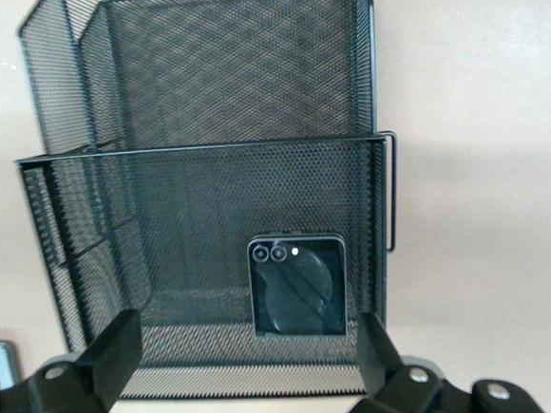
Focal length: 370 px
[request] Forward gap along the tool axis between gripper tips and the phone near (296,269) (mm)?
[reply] 103 mm
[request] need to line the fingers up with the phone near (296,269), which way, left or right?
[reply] right
